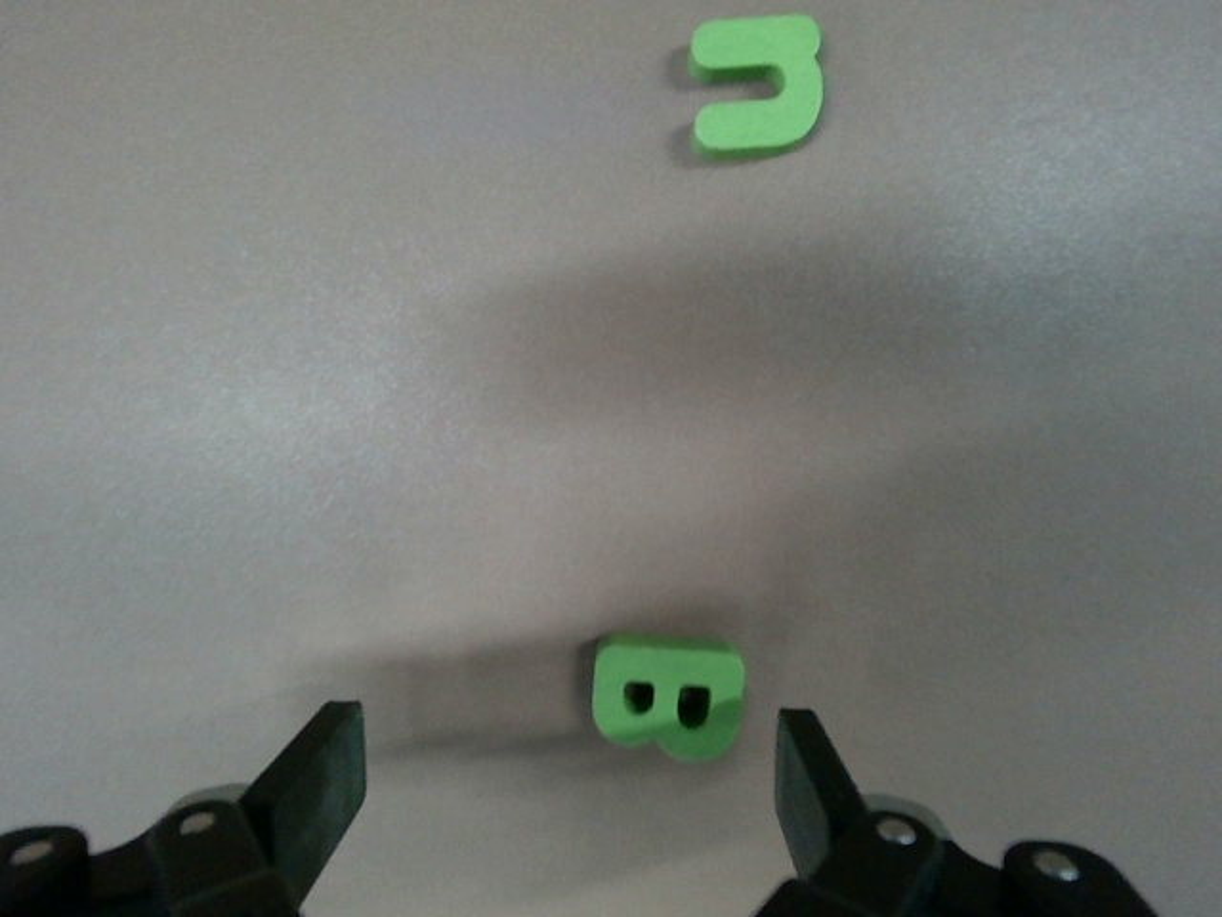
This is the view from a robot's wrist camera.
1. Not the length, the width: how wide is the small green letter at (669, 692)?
around 3.3cm
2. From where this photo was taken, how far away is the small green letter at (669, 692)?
around 15.9cm
